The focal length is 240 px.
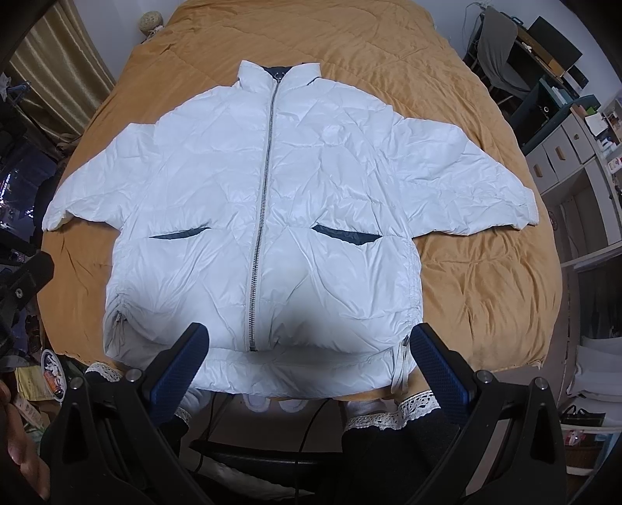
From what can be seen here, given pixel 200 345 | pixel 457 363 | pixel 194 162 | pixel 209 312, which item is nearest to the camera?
pixel 457 363

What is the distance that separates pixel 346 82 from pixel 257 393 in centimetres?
65.1

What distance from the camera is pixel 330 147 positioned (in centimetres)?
33.2

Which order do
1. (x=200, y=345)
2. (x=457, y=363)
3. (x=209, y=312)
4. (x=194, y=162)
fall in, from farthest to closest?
(x=194, y=162) > (x=209, y=312) > (x=200, y=345) > (x=457, y=363)

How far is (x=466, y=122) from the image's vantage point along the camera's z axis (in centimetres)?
45.2

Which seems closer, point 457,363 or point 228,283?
point 457,363

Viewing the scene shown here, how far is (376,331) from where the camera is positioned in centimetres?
25.9

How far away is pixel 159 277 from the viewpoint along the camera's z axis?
0.922 ft

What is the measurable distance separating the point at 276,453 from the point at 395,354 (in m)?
0.282

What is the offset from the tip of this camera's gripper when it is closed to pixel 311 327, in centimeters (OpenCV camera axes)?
(0.4, 4.1, 13.4)

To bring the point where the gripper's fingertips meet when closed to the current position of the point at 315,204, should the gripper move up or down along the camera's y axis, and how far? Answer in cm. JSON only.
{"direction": "up", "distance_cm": 10.9}

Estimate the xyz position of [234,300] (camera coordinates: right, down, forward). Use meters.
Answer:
(-0.087, 0.050, 0.275)

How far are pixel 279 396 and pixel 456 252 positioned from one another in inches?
13.43

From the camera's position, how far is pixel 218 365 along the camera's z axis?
0.252 m

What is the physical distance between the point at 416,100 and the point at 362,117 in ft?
0.833

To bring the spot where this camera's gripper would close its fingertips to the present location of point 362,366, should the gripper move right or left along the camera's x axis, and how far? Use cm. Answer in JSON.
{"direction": "right", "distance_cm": 6.1}

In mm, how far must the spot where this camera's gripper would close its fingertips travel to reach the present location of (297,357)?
147

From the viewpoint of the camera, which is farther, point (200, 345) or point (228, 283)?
point (228, 283)

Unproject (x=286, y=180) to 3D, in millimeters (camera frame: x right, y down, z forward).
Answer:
(-28, -107, 316)

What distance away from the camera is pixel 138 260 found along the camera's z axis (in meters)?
0.286

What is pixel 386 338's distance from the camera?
0.837 ft

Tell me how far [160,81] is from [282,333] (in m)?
0.810

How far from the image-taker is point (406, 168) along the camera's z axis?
14.87 inches

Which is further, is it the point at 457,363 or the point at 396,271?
the point at 396,271

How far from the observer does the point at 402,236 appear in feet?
1.022

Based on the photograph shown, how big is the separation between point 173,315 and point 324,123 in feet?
1.164

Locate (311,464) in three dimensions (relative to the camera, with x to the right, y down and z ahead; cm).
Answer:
(0.7, 34.4, 29.2)
